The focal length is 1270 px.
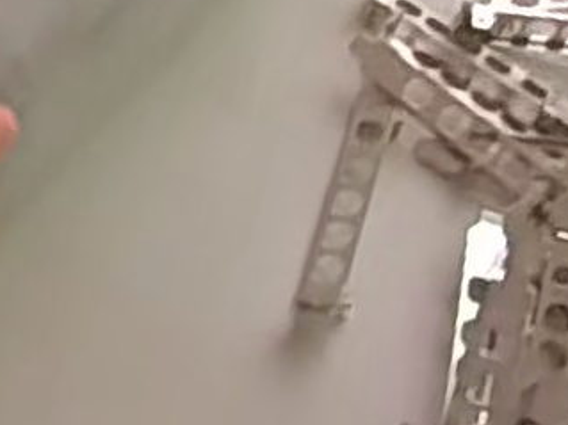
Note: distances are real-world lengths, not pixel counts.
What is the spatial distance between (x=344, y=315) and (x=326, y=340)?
0.041 feet

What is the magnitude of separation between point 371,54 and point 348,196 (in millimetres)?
64

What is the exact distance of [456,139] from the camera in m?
0.527

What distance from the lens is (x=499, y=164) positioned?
1.722 feet

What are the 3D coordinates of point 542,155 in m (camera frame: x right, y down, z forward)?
(0.107, -0.023, 0.528)

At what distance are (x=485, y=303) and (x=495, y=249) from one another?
0.92 inches

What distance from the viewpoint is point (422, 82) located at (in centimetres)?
53.1

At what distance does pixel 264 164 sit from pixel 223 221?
32 mm

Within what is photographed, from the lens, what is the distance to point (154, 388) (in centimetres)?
47.5

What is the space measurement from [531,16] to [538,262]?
0.118 meters

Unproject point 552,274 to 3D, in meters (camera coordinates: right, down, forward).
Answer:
(0.105, 0.024, 0.500)

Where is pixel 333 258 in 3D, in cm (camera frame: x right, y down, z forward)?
(2.0, 1.8, 50.3)

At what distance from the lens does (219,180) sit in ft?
1.698

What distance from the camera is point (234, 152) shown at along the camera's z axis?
0.524 meters

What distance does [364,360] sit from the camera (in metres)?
0.491

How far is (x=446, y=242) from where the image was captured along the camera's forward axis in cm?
51.6

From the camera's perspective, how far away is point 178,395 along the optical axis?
47.5 cm
